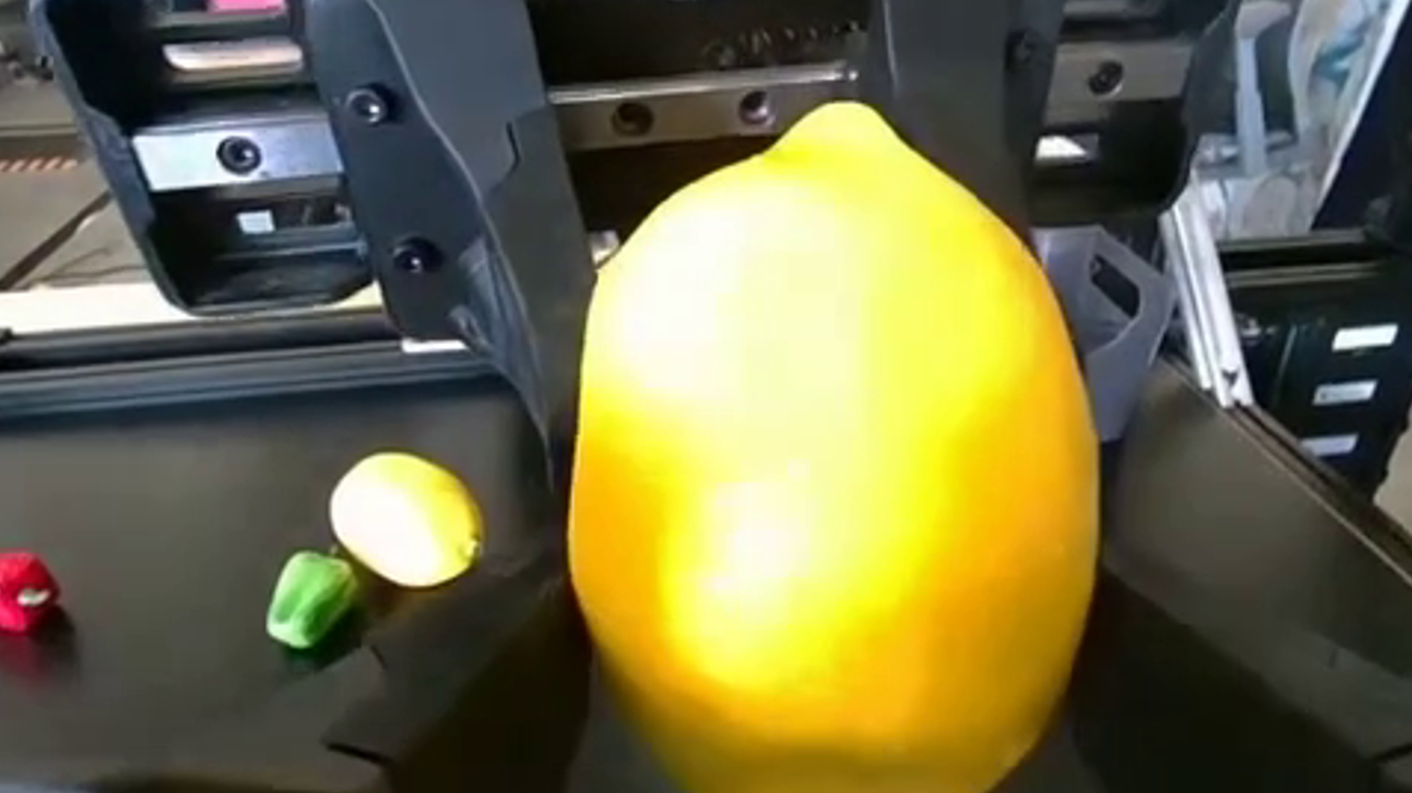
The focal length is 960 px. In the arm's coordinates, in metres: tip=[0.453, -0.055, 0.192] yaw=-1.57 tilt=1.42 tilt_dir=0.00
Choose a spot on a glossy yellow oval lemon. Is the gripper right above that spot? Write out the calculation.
Glossy yellow oval lemon: pixel (836, 513)
Where the gripper would land: (835, 575)
Error right in the image ~ -0.002 m
Error up in the image ~ -0.021 m (measured in the arm's xy plane; from this camera angle, the point appears above the landing spot)
Image right, in the arm's axes = (cos(yaw), sin(yaw)) = (cos(-1.57), sin(-1.57)) = (0.001, -1.000)
Image up, in the arm's axes = (-sin(yaw), cos(yaw)) = (1.000, 0.001)
Move = error right * image right + error up * image up = -0.002 * (0.001, -1.000) + (-0.021) * (1.000, 0.001) = (-0.021, 0.002) m
Target = tip + move = (0.453, -0.055) + (-0.021, 0.002) = (0.432, -0.053) m
Length of the move = sqrt((-0.021)**2 + 0.002**2) = 0.021 m
Lined up (within 0.02 m)? 0.021 >= 0.02, so no
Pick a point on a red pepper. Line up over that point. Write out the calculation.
Red pepper: pixel (7, 593)
Where the gripper would land: (835, 575)
Error right in the image ~ -0.303 m
Error up in the image ~ 0.203 m
Image right, in the arm's axes = (cos(yaw), sin(yaw)) = (cos(-1.57), sin(-1.57)) = (0.001, -1.000)
Image up, in the arm's axes = (-sin(yaw), cos(yaw)) = (1.000, 0.001)
Move = error right * image right + error up * image up = -0.303 * (0.001, -1.000) + 0.203 * (1.000, 0.001) = (0.203, 0.303) m
Target = tip + move = (0.453, -0.055) + (0.203, 0.303) = (0.656, 0.248) m
Length of the move = sqrt(0.203**2 + 0.303**2) = 0.365 m
Lined up already (within 0.02 m)? 0.365 >= 0.02, so no
